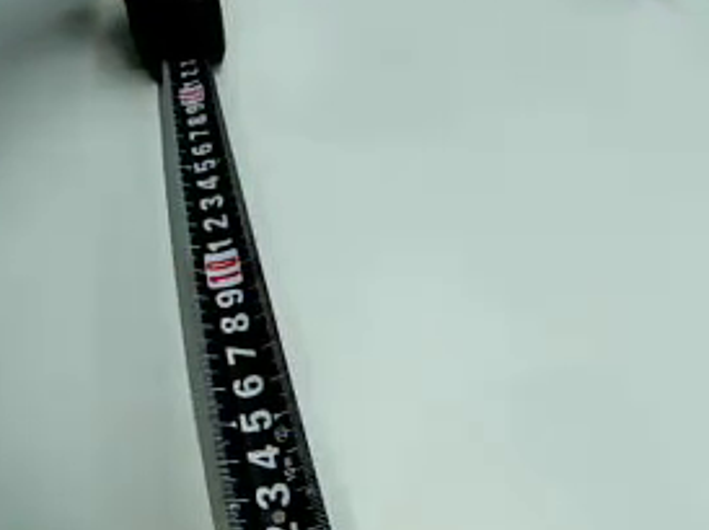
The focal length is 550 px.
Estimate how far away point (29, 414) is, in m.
0.15
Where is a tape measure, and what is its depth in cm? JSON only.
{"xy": [265, 489], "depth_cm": 12.9}
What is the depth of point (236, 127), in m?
0.22
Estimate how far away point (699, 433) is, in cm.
14.5
